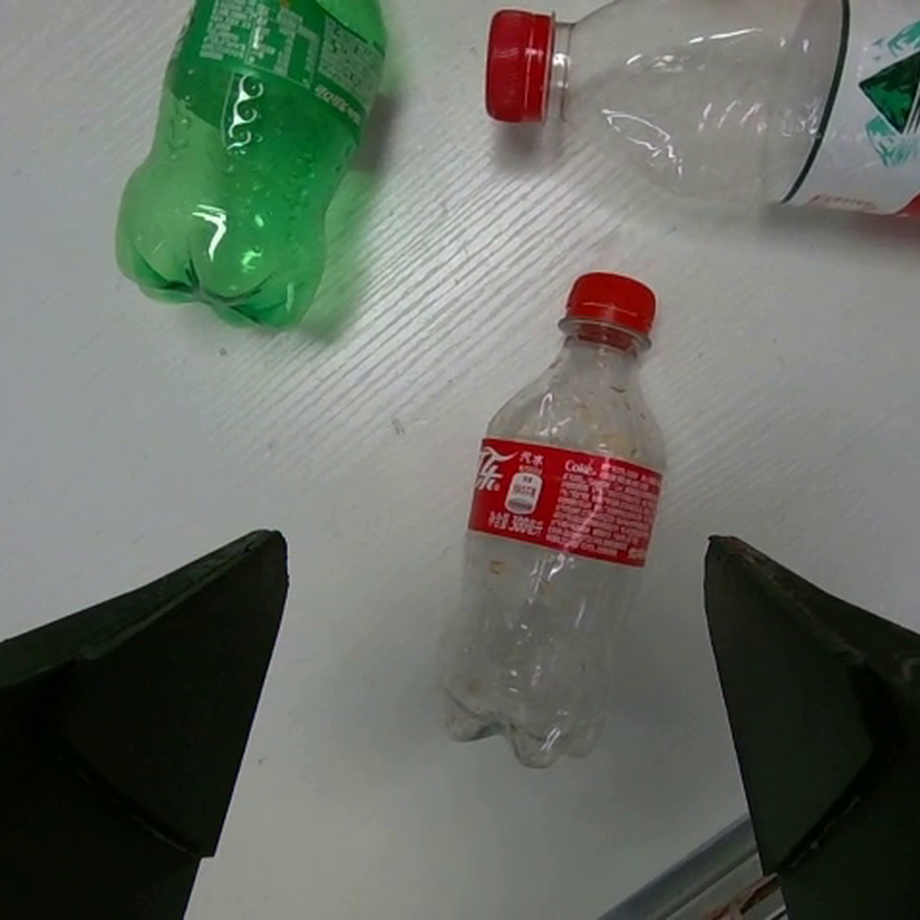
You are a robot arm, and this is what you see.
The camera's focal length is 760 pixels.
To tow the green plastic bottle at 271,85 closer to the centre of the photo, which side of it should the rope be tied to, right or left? right
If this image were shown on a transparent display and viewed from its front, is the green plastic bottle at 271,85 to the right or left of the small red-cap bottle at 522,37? left
